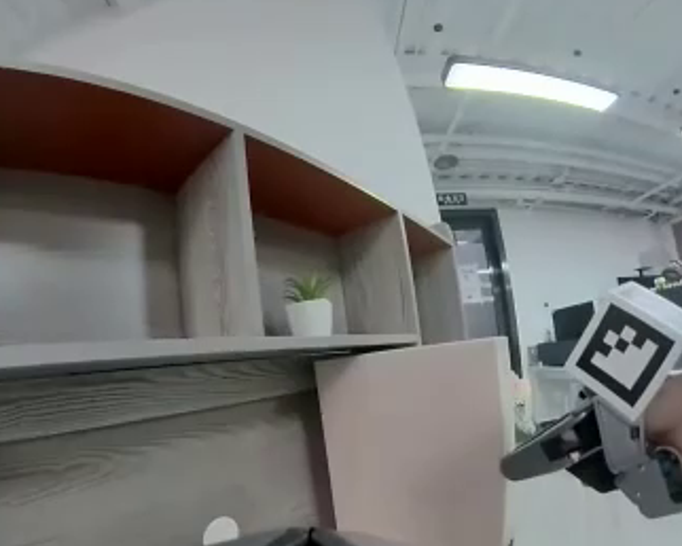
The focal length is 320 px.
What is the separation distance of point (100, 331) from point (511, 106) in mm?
3050

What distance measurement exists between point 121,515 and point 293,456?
0.242 metres

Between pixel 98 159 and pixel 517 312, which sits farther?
pixel 517 312

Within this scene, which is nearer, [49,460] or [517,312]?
[49,460]

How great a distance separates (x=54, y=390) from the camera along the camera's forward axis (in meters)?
0.201

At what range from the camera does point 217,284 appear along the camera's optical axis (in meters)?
0.295

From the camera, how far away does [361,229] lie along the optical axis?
1.906ft

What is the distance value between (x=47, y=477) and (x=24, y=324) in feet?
0.472

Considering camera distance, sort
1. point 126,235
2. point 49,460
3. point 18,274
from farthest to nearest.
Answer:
point 126,235 → point 18,274 → point 49,460

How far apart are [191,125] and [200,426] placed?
1.021 feet

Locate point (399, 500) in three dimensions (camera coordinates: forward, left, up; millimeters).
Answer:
(347, -86, -291)

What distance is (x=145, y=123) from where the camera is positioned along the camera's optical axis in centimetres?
26.3

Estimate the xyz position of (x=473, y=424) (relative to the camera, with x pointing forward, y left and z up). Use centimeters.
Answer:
(32.9, -15.7, -16.4)

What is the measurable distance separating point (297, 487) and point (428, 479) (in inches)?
7.39

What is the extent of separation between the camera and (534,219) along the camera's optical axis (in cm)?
386.2

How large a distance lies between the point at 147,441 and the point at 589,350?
0.398 meters

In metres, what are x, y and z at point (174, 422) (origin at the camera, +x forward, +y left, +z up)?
(0.285, 0.178, -0.151)

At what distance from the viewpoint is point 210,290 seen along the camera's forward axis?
11.88 inches

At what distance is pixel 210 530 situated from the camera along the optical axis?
10.44 inches

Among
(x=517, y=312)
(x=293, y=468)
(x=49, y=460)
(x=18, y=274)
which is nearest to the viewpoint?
(x=49, y=460)

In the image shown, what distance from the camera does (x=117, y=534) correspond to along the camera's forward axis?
0.632 feet

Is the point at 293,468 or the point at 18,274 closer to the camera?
the point at 18,274

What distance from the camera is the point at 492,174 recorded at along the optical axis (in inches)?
140.11
